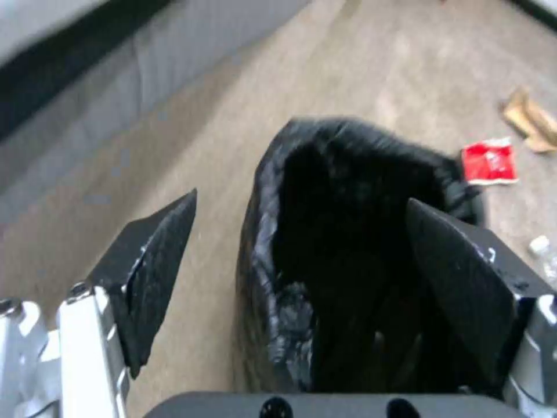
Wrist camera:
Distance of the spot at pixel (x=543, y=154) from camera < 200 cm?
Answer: yes
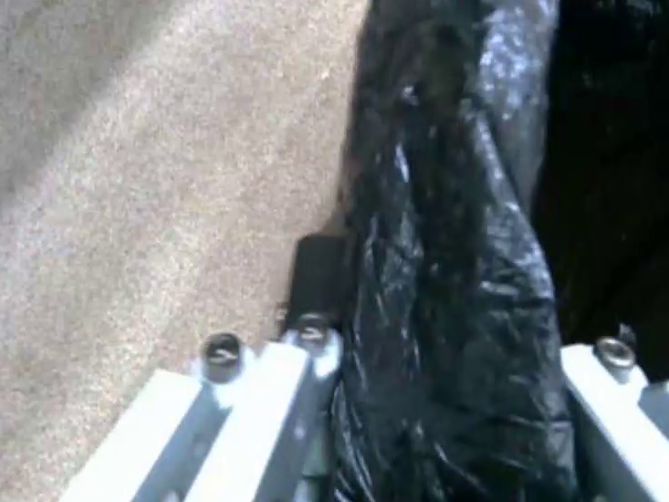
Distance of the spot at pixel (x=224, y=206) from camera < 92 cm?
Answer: yes
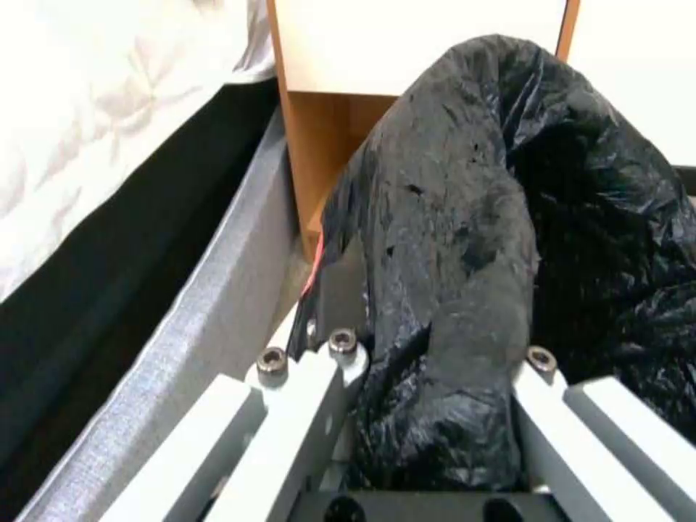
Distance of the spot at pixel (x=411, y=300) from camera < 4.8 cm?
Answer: no
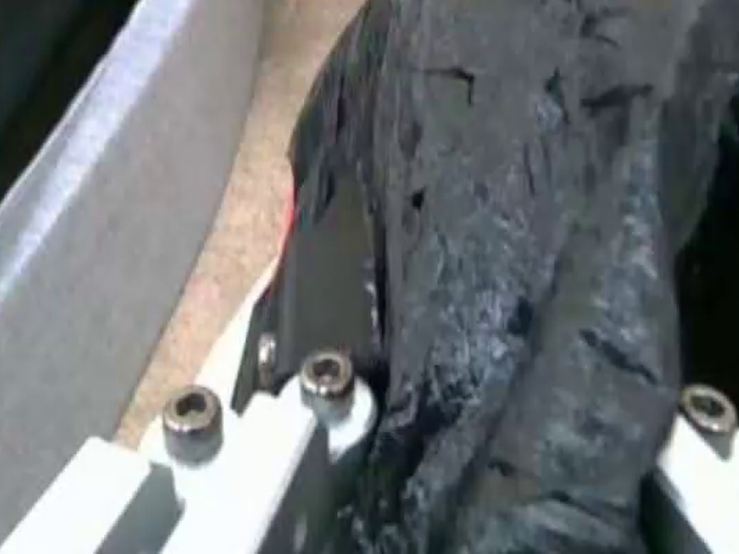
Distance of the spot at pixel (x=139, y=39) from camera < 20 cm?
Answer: no
